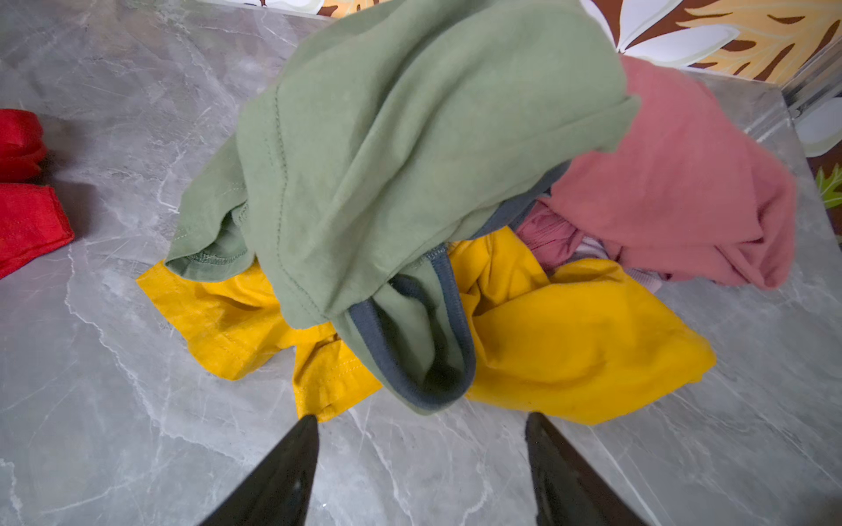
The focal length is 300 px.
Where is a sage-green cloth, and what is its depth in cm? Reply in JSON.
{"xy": [422, 110], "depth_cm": 12.4}
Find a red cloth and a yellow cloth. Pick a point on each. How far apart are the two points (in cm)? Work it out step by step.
Red cloth: pixel (685, 201), depth ≈ 21.4 cm
Yellow cloth: pixel (586, 349), depth ≈ 17.2 cm
Difference across the image ≈ 13.1 cm
Depth difference = 21.4 - 17.2 = 4.2 cm
Total distance = √(difference across the image² + depth difference²) = √(13.1² + 4.2²) = 13.8 cm
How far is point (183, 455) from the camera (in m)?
0.21
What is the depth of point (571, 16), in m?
0.12
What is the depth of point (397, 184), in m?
0.14
